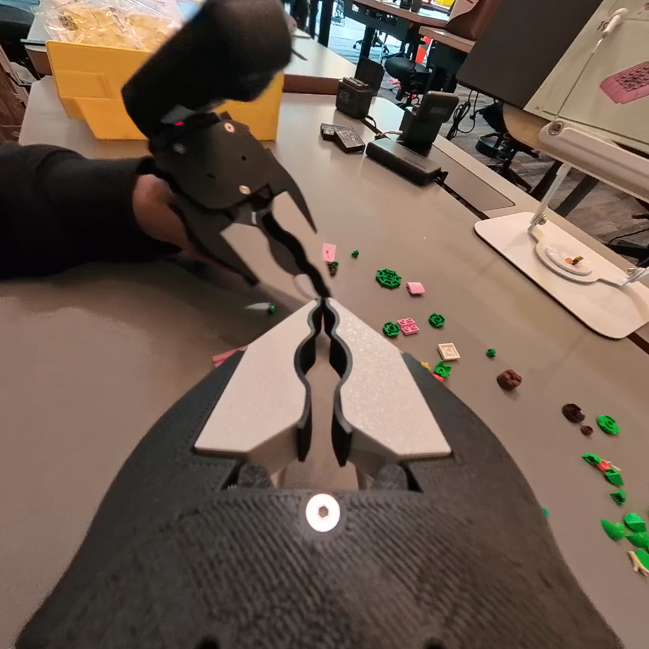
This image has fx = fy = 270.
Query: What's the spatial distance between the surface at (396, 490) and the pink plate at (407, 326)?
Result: 225 millimetres
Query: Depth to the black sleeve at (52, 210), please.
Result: 220 millimetres
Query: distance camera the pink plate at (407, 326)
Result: 268 millimetres
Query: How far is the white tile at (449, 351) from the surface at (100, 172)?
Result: 337 millimetres
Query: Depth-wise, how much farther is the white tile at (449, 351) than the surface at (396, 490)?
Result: 201 millimetres
